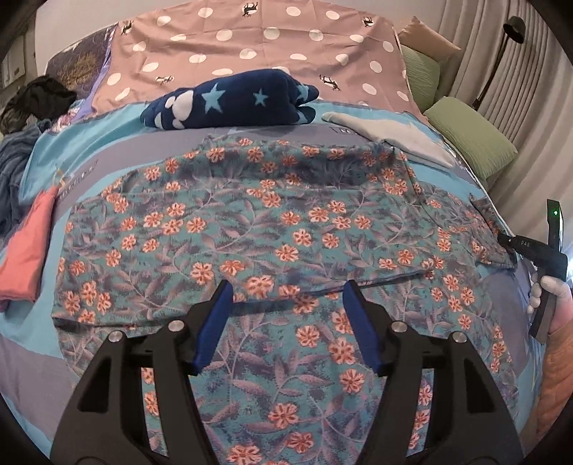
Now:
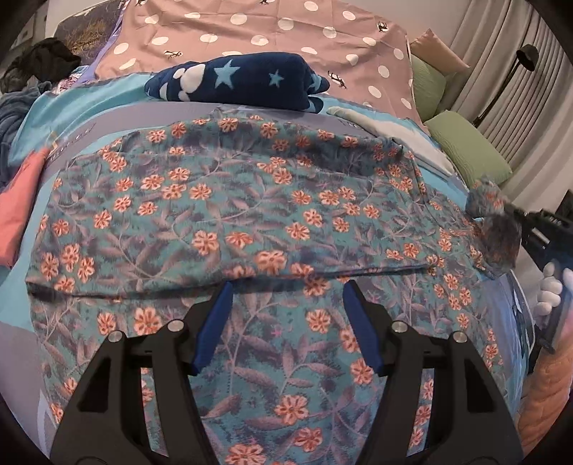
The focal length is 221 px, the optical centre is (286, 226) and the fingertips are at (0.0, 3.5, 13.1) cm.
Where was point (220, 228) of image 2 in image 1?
[215, 258]
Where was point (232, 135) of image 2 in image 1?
[222, 164]
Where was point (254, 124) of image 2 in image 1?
[240, 151]
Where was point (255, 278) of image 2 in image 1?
[247, 302]
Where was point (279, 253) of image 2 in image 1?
[267, 277]
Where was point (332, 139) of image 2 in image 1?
[317, 154]
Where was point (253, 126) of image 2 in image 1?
[240, 153]
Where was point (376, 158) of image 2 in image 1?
[368, 165]
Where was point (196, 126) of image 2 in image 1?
[187, 160]
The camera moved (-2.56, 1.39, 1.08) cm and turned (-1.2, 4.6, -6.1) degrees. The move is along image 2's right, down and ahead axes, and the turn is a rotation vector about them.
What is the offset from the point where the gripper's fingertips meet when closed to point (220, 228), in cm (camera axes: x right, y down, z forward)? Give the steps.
Same point in image 1: (215, 258)
Lens distortion: too large to triangulate
Estimated depth ≈ 15.3 cm
Right of the camera = (x - centre x) * depth / focal length = (220 - 286) * 15.3 / 221 = -4.6 cm
Down from the camera = (y - centre y) * depth / focal length = (228 - 226) * 15.3 / 221 = 0.1 cm
From the fingertips = (right, down, depth) - fingertips = (-4.6, 0.1, 15.3) - (0.0, 3.5, 13.1) = (-4.6, -3.4, 2.2) cm
Between the fingers? no
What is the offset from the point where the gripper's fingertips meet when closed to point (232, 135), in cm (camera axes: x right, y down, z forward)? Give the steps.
Same point in image 1: (222, 164)
Lens distortion: small
Without the rotation = (222, 164) rotated by (1.2, -4.6, 6.1) degrees = (209, 150)
Disparity in x = 209 - 232 = -23 px
Pixels from centre = 209 - 286 = -77 px
Depth = (focal length * move right - pixels from centre * move ahead) / disparity = (221 * (-2.56) - (-77) * 1.08) / (-23) = (-565.76 - (-83.16)) / (-23) = -482.6 / (-23) = 21.0 cm
Right of the camera ≈ -5.6 cm
Down from the camera ≈ -9.5 cm
From the fingertips = (right, down, depth) - fingertips = (-5.6, -9.5, 21.0) - (0.0, 3.5, 13.1) = (-5.6, -13.0, 7.9) cm
Between the fingers? no
